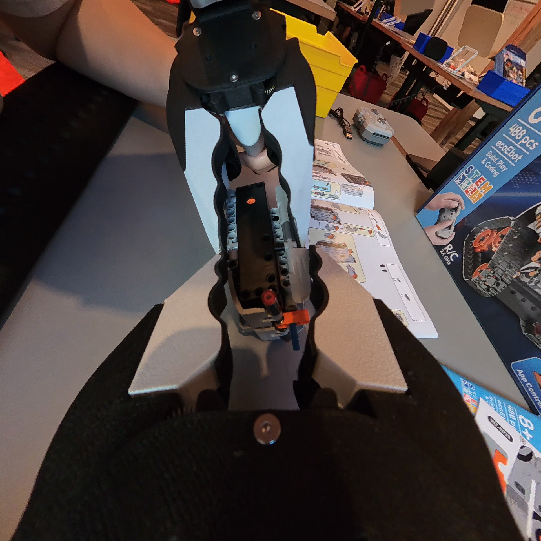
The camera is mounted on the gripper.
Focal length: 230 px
**Question:** How far away from the viewer does the grey module @ <373, 122> sit?
**Answer:** ~45.3 cm

**Question:** Is the assembly @ <253, 234> in front of the open instruction booklet @ <366, 248>, as seen from the camera? Yes or no?
**Answer:** Yes

**Question:** I need to know which is nearer the camera, the orange connector @ <295, 317> or the blue toy kit box @ <497, 234>.
**Answer:** The orange connector

**Question:** I'm trying to tell which is farther from the camera, the point at <229, 266> or the point at <501, 131>.
**Answer:** The point at <501, 131>

**Question:** What distance is the point at <431, 213> from the camera at?
**Answer:** ~32.4 cm

**Question:** Could you estimate how far the point at <352, 324> is from the camera?
**Answer:** ~8.1 cm

**Question:** Does the point at <419, 215> or the point at <282, 177> sit farther from the camera?
**Answer:** The point at <419, 215>

**Question:** Range to the point at <84, 183>?
**Answer:** ~21.2 cm

